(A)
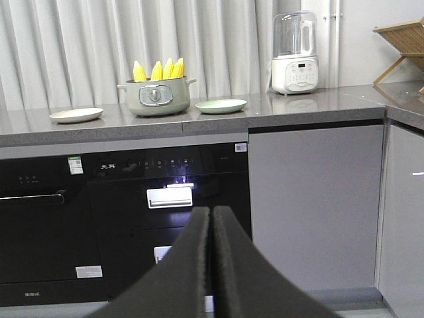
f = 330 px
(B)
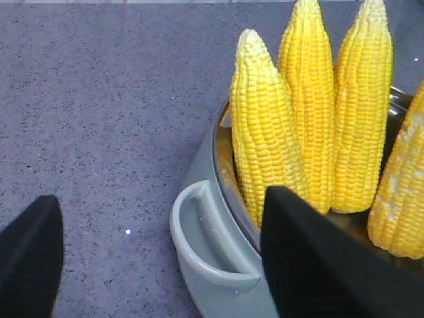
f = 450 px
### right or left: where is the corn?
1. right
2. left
1

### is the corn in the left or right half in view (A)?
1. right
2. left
2

